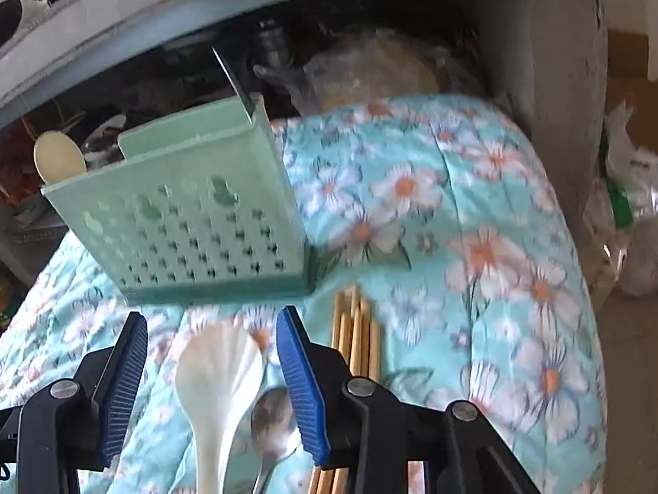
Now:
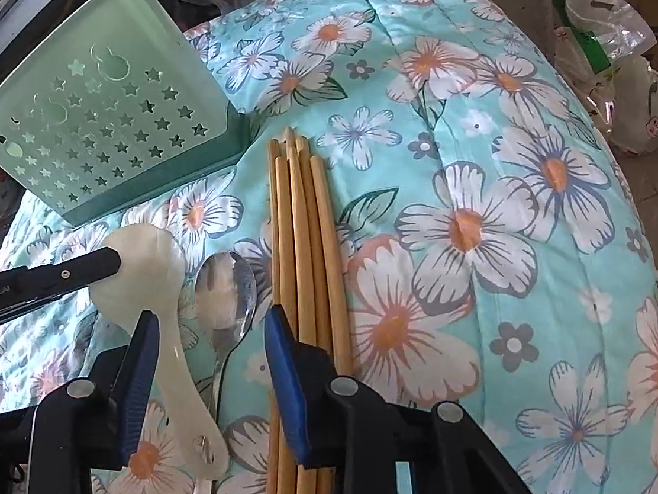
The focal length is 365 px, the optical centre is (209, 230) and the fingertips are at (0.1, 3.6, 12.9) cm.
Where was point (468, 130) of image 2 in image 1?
[499, 334]
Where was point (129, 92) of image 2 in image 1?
[229, 219]
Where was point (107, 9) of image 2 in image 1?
[236, 150]
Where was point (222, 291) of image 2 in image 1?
[278, 418]
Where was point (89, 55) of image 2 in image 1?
[204, 179]
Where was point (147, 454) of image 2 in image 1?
out of view
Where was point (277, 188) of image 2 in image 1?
[340, 342]
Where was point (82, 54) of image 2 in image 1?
[197, 176]
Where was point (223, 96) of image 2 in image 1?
[302, 230]
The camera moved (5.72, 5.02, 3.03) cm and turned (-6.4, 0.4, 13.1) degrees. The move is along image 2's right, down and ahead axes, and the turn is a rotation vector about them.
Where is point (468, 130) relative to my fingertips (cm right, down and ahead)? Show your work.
Match in image 1: (499, 334)
Lens distortion: too large to triangulate
Estimated depth ≈ 13.5 cm
Right of the camera ≈ 12.3 cm
Down from the camera ≈ -4.7 cm
Offset = (right, down, depth) − fingertips = (12.3, -4.7, 13.5) − (0.1, 3.6, 12.9) = (12.2, -8.3, 0.6) cm
Between the fingers? no
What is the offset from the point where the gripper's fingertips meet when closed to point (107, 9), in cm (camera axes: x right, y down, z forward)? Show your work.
Match in image 1: (236, 150)
Lens distortion: too large to triangulate
Estimated depth ≈ 17.0 cm
Right of the camera ≈ -5.7 cm
Down from the camera ≈ -12.3 cm
Offset = (right, down, depth) − fingertips = (-5.7, -12.3, 17.0) − (0.1, 3.6, 12.9) = (-5.8, -15.9, 4.1) cm
Between the fingers? no
